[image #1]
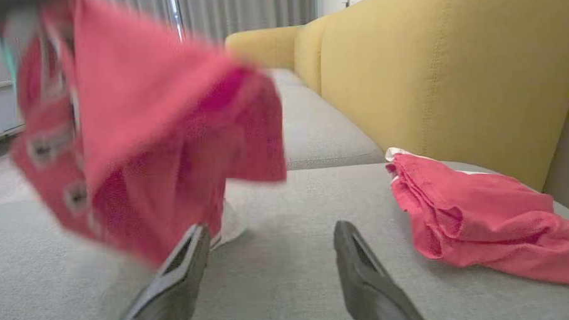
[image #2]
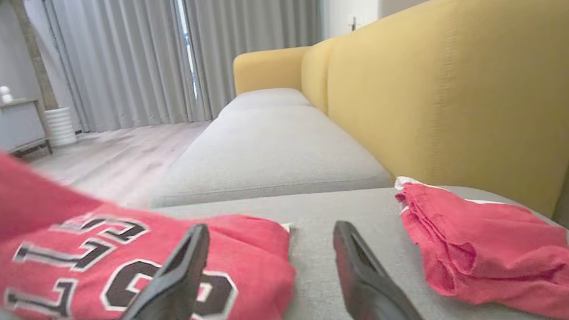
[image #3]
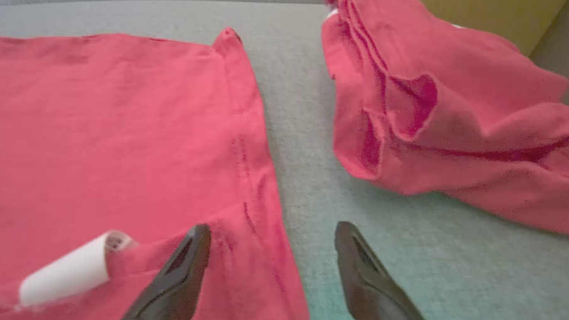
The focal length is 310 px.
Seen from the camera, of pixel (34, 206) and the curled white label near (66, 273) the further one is pixel (34, 206).
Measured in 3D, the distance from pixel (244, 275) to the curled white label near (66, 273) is 6 cm.
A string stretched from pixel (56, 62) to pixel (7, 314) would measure 16 cm.
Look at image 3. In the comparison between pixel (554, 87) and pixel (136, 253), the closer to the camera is pixel (136, 253).
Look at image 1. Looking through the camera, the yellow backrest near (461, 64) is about 57 cm away.
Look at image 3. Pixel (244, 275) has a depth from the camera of 10 cm.
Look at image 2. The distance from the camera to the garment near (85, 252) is 20 cm.
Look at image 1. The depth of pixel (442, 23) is 57 cm.
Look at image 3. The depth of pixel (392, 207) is 14 cm.
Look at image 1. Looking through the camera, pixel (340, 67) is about 121 cm away.
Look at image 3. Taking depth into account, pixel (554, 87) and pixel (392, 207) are 14 cm apart.
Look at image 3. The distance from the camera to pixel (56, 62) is 19 cm.
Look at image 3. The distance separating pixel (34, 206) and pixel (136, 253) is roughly 5 cm.
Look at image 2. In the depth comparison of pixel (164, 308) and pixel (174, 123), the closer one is pixel (164, 308).
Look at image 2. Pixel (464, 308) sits 24 cm from the camera.
